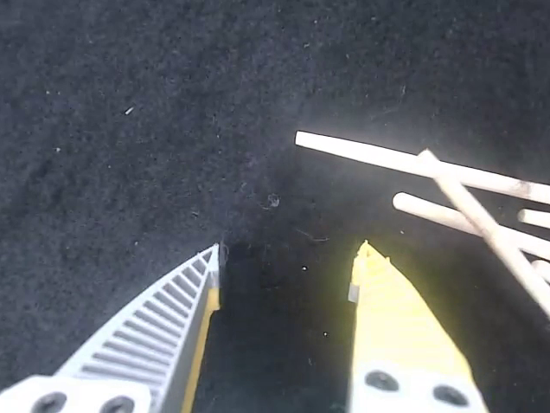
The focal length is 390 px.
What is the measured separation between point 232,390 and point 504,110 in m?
0.111

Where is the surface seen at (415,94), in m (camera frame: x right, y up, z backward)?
(0.040, 0.031, -0.111)

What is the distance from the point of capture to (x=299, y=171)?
0.110 metres

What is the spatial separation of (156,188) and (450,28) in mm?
94

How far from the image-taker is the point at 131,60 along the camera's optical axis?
0.108m

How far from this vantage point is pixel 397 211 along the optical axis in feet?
0.364

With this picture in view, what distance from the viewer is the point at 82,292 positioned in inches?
4.29

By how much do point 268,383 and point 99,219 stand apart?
0.217ft

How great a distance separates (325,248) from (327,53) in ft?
0.180

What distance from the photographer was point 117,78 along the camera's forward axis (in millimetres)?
108

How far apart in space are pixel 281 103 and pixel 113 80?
0.047 m

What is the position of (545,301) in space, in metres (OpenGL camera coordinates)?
(0.076, -0.027, -0.110)

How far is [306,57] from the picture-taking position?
0.110 meters

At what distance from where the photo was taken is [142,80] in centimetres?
10.9

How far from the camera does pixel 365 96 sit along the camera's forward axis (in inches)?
4.35

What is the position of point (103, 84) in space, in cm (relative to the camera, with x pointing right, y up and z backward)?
(-4.8, 3.4, -10.8)

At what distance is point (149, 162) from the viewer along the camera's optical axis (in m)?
0.109

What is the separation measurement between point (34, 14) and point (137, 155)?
4.9cm
